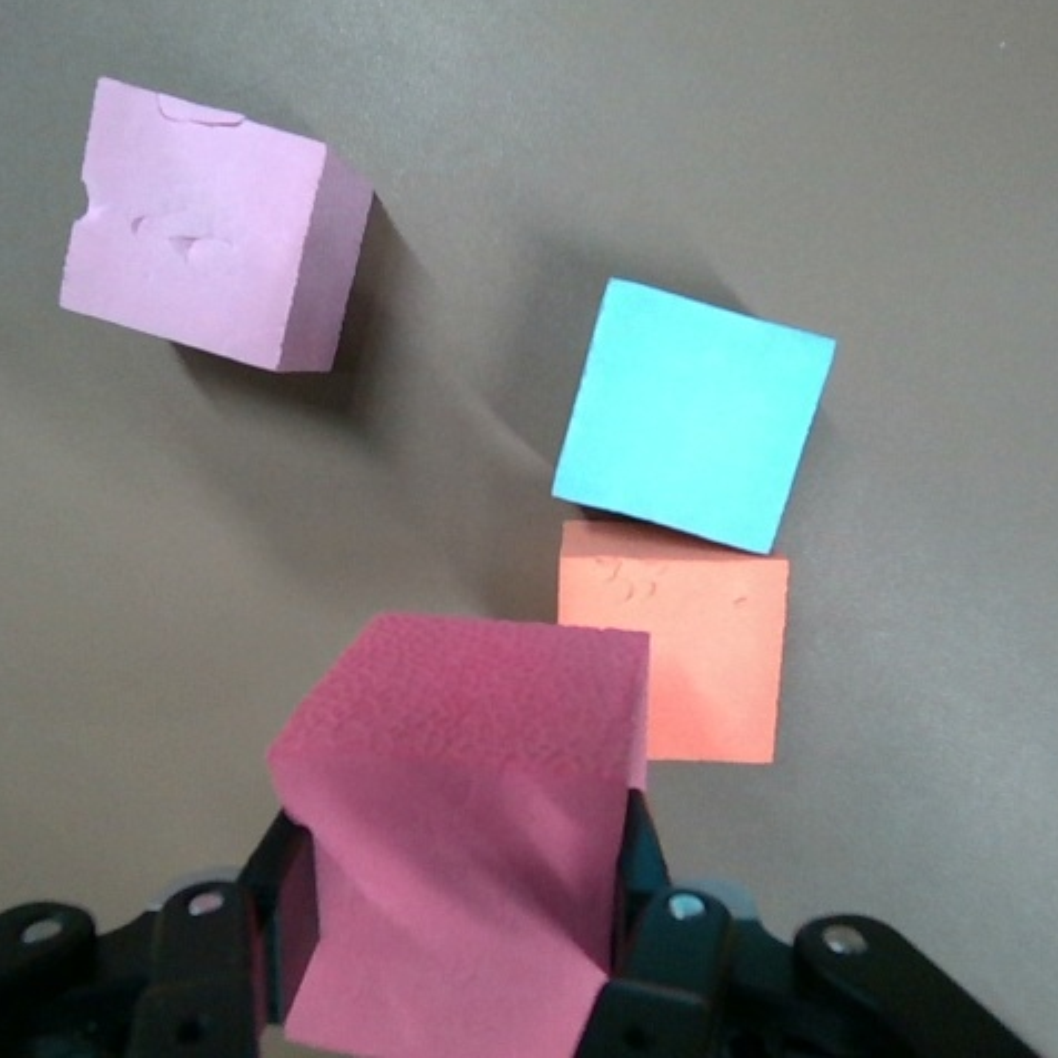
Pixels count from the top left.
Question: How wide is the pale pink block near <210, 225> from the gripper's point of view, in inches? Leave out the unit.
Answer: 3.0

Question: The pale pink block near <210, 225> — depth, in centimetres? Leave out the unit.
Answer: 22.4

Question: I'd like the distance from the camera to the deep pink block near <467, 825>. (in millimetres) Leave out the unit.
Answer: 128

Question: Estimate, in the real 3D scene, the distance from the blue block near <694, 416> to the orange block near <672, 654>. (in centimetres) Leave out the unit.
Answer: 6.5

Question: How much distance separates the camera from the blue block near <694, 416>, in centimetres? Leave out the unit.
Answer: 22.6

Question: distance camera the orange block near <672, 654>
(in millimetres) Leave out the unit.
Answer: 239

